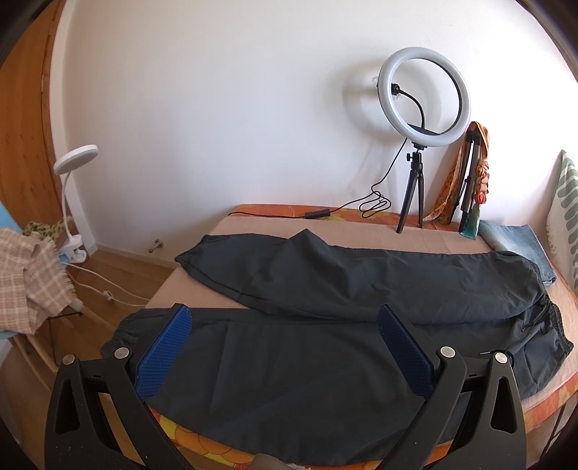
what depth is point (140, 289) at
~850 mm
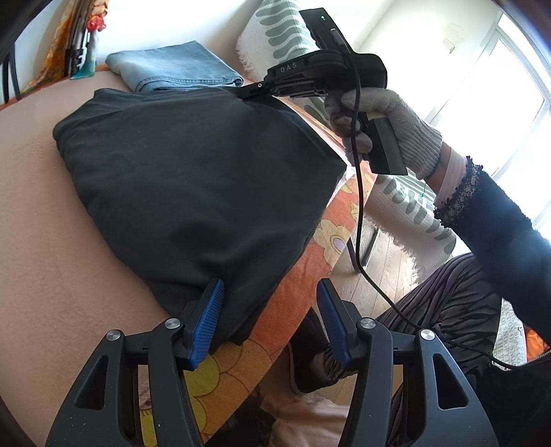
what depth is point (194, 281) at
~112 mm
